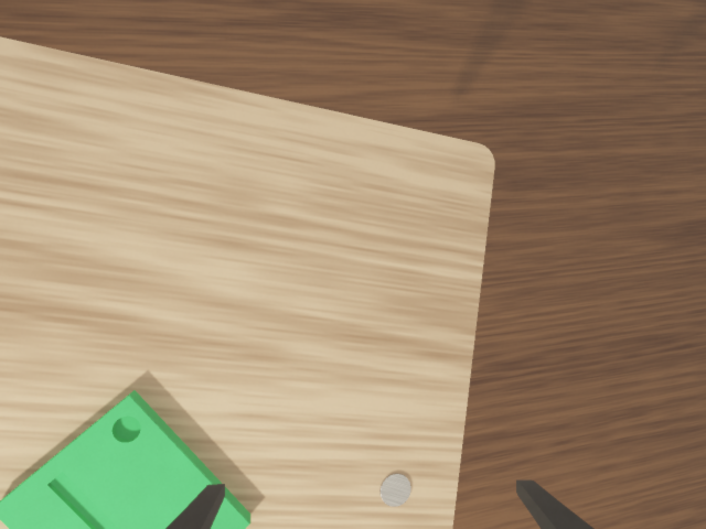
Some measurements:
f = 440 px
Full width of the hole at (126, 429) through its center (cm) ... 1.5 cm
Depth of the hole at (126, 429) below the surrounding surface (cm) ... 0.5 cm
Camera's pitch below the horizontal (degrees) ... 77°
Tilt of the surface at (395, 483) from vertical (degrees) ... 90°
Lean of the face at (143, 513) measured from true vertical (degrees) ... 90°
